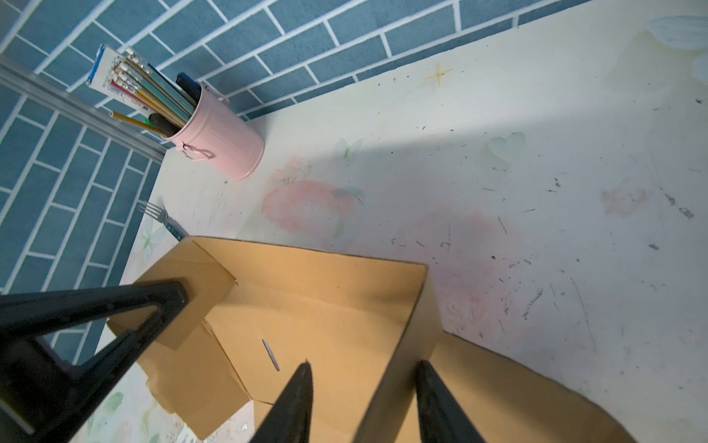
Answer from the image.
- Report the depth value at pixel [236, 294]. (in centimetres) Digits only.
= 18.7
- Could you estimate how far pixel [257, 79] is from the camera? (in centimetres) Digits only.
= 42.3
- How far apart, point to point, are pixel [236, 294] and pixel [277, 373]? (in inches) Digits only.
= 3.4
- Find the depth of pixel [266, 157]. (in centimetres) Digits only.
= 43.8
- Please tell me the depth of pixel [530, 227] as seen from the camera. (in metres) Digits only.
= 0.231
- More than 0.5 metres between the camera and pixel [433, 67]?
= No.
